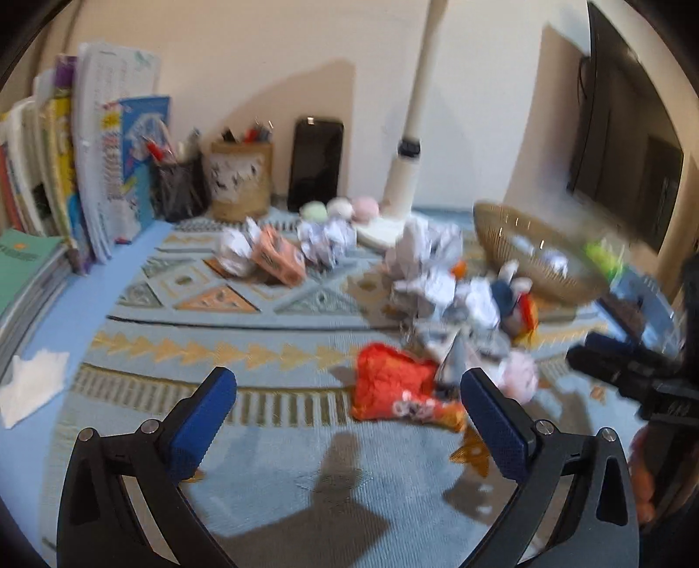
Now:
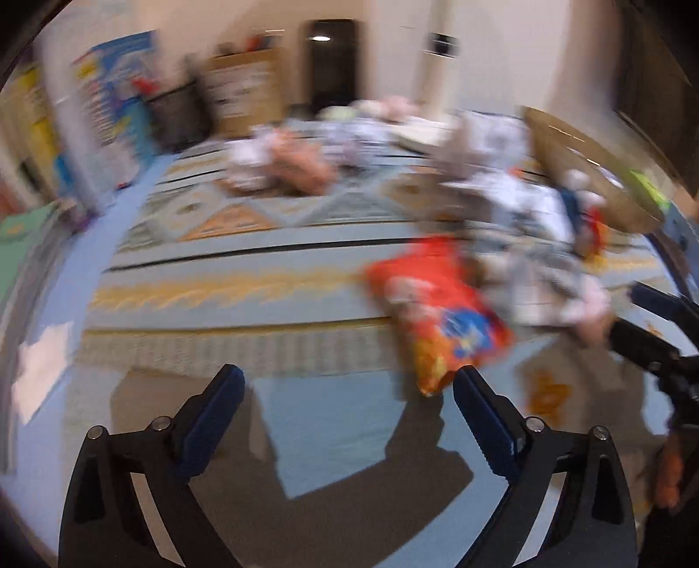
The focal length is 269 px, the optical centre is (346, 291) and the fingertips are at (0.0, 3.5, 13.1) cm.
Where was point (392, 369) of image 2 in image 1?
[346, 426]
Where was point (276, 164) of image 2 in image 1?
[260, 255]
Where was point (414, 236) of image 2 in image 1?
[366, 327]
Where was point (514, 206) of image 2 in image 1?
[447, 302]
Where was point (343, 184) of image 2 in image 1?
[312, 278]
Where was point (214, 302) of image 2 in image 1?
[203, 364]
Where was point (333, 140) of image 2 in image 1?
[307, 239]
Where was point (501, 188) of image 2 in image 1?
[438, 287]
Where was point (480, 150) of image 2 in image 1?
[422, 258]
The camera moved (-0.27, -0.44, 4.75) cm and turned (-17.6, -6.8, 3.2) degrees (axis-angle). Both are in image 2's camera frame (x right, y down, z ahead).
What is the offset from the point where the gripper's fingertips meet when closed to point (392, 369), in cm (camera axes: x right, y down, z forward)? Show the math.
Match in image 1: (346, 426)
Lens distortion: too large to triangulate
Estimated depth ≈ 13.1 cm
Right of the camera ≈ 2.3 cm
Down from the camera ≈ 4.0 cm
From the fingertips = (right, down, depth) − fingertips = (2.3, 4.0, 13.1) − (0.0, 3.5, 13.1) = (2.3, 0.5, 0.0) cm
Between the fingers? maybe
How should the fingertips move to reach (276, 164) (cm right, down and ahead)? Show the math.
Match in image 1: (260, 255)
Lens distortion: too large to triangulate
Estimated depth ≈ 18.0 cm
Right of the camera ≈ -5.2 cm
Down from the camera ≈ -9.5 cm
From the fingertips = (right, down, depth) − fingertips = (-5.2, -9.5, 18.0) − (0.0, 3.5, 13.1) = (-5.2, -13.0, 4.9) cm
Between the fingers? no
